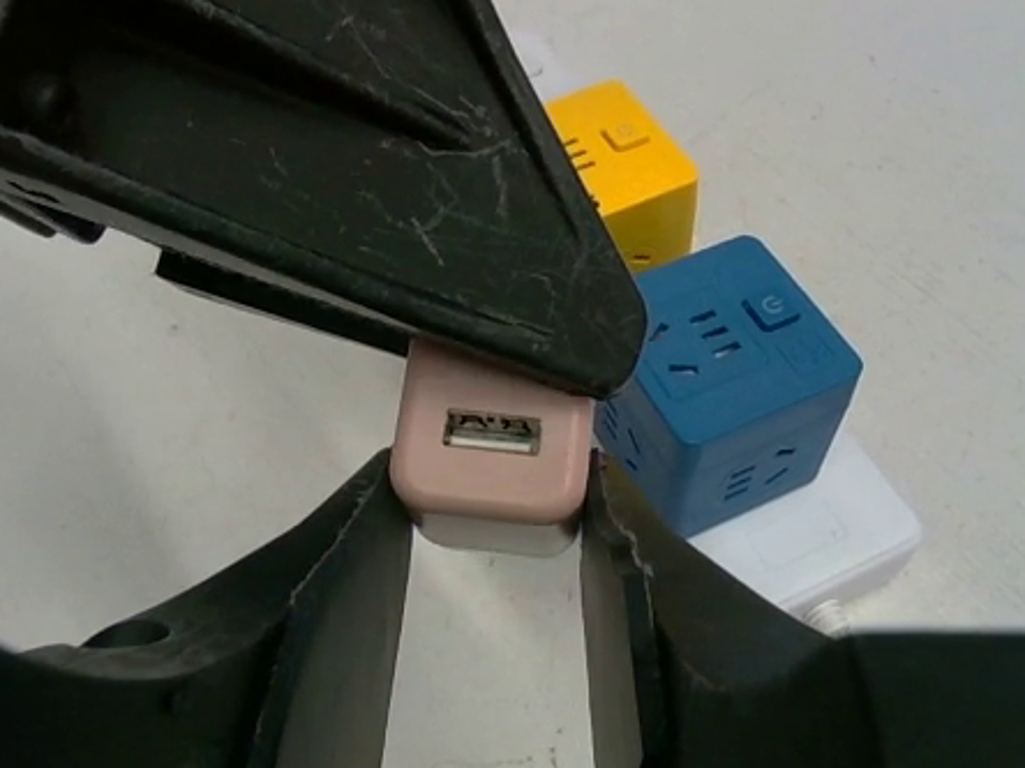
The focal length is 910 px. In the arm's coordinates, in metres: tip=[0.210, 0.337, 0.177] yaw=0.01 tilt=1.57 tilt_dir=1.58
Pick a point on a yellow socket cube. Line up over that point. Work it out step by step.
Yellow socket cube: at (631, 164)
Where the gripper would land: (495, 473)
Gap right in the image ≈ 0.035 m
Gap up in the image ≈ 0.156 m
Image right, in the arm's axes = (cos(yaw), sin(yaw)) = (cos(0.01), sin(0.01)) = (1.000, 0.010)
Image up, in the arm's axes = (-sin(yaw), cos(yaw)) = (-0.010, 1.000)
Move = gap right × image right + gap up × image up = 0.035 × (1.000, 0.010) + 0.156 × (-0.010, 1.000) = (0.033, 0.156) m
Goal = tip + move = (0.210, 0.337) + (0.033, 0.156) = (0.243, 0.493) m
Length of the move = √(0.033² + 0.156²) = 0.159 m
Already lined up (within 0.02 m)? 0.159 ≥ 0.02, so no
